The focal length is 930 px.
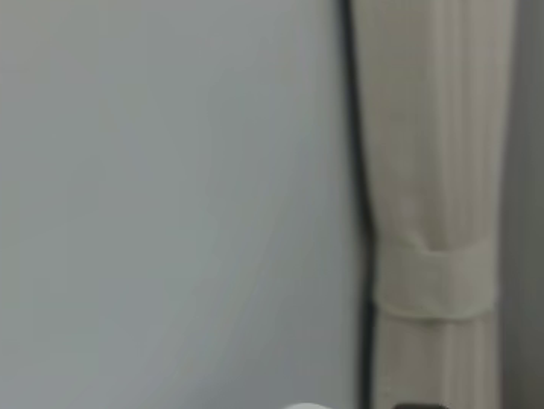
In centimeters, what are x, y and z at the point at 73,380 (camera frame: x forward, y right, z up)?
(81.2, -17.6, -15.7)

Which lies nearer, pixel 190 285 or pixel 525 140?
pixel 190 285

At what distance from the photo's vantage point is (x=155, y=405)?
0.93 meters

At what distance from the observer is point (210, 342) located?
99.4 cm

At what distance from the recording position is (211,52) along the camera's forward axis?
918mm

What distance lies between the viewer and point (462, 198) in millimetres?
1190

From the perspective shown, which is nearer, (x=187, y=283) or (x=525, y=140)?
(x=187, y=283)

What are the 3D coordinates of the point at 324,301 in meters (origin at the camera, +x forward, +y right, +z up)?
(1.212, 0.068, -0.127)

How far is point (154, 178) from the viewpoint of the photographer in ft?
2.85

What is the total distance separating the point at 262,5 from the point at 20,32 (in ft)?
1.11

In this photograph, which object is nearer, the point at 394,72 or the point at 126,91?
the point at 126,91

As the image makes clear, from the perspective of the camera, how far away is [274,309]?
3.611ft

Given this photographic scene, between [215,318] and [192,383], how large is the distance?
0.244 feet

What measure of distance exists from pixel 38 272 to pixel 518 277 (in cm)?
87.3

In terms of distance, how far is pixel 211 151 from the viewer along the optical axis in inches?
37.14

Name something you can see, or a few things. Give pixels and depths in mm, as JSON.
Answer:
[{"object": "tied cream curtain", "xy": [436, 192], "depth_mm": 1166}]

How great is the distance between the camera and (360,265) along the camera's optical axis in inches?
50.80

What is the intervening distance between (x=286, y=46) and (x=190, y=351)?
349mm
